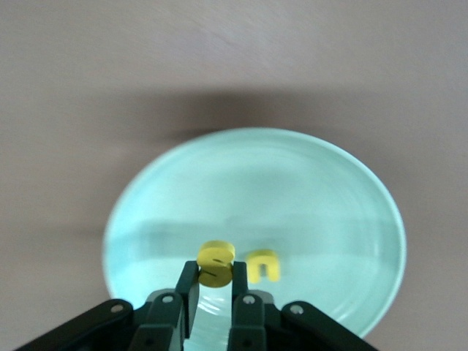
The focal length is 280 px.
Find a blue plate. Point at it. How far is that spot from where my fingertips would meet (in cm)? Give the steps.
Where the fingertips would meet: at (217, 279), depth ≈ 16.4 cm
Blue plate: at (283, 191), depth ≈ 19.2 cm
Ahead = object depth - fingertip depth = 19.2 - 16.4 = 2.8 cm
Right of the fingertips ≈ 4.3 cm
Down from the fingertips ≈ -4.9 cm
Total distance = sqrt(ahead^2 + right^2 + down^2) = sqrt(2.8^2 + 4.3^2 + (-4.9)^2) = 7.1 cm
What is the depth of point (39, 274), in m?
0.224
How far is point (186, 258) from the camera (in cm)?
20.9
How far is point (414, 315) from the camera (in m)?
0.231
